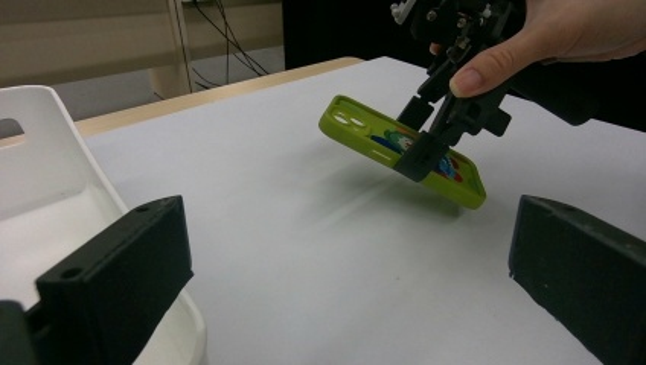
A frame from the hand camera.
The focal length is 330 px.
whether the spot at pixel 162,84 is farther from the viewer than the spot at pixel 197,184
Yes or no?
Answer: Yes.
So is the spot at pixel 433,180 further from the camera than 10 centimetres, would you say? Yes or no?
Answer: Yes.
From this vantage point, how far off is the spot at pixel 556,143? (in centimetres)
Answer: Approximately 43.4 centimetres.
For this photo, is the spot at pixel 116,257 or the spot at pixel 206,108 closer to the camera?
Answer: The spot at pixel 116,257.
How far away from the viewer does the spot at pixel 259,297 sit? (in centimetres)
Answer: Approximately 21.9 centimetres.
